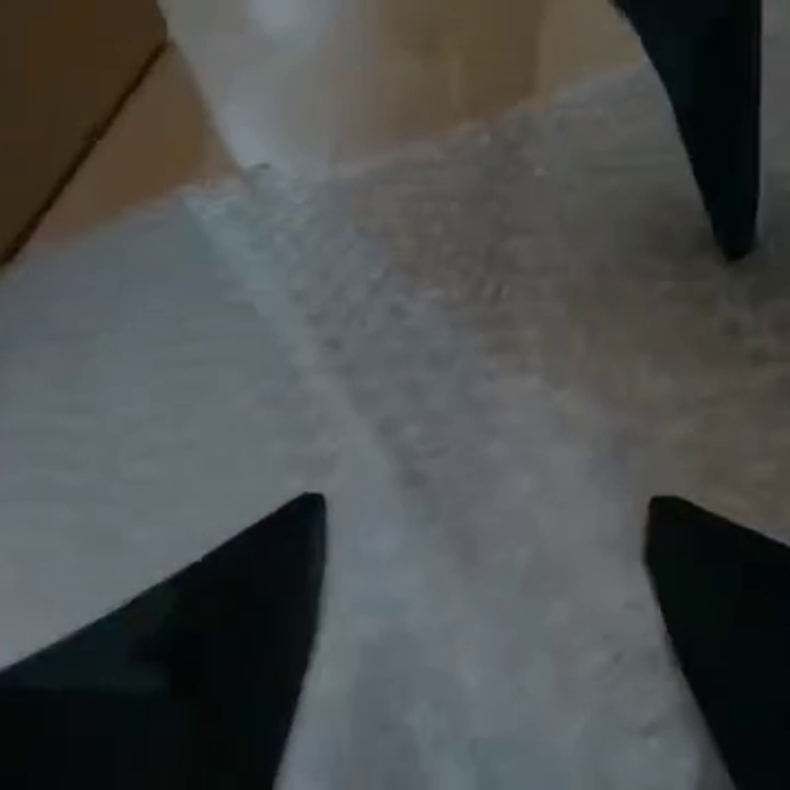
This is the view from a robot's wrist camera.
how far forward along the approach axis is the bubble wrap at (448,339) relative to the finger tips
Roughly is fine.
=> 7 cm
